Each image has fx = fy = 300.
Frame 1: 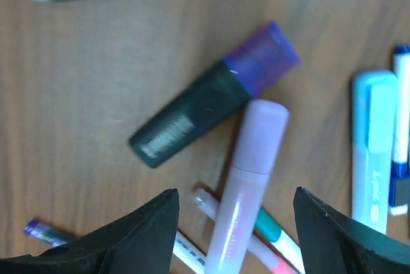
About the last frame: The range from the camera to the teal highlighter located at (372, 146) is 176 mm.
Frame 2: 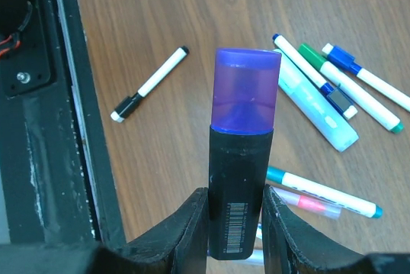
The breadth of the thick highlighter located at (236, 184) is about 26 mm.
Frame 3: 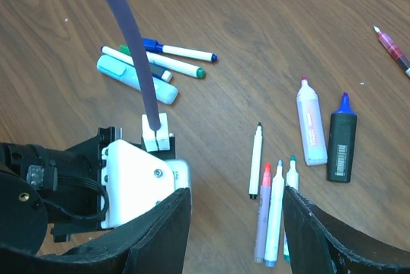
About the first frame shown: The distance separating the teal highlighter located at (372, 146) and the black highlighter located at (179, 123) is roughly 113 mm.
